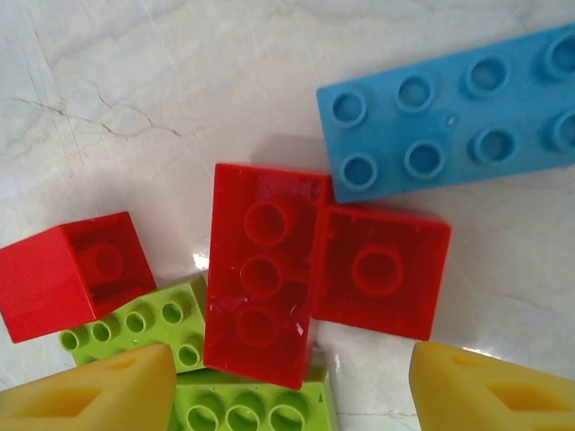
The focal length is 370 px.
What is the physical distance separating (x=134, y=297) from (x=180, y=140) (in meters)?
0.06

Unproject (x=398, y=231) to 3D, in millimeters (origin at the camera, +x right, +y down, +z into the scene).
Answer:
(29, 4, 96)

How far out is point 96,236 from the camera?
0.12 meters

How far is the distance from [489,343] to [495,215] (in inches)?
1.58

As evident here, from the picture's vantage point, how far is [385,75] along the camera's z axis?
0.09 meters

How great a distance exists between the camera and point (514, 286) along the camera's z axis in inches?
4.37

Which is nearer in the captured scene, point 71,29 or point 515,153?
point 515,153

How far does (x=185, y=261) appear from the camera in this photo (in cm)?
13.8

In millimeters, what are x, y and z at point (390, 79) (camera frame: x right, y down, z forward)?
(26, -34, 93)

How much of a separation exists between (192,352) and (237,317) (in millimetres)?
33

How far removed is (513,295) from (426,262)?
0.125 feet

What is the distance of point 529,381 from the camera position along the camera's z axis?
69mm

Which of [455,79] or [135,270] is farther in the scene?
[135,270]

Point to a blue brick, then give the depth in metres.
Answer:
[460, 130], 0.090 metres

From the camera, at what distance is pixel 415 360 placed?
0.293 feet

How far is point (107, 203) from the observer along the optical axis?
14.3 centimetres

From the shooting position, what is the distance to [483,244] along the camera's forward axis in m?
0.11

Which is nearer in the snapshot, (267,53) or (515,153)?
(515,153)
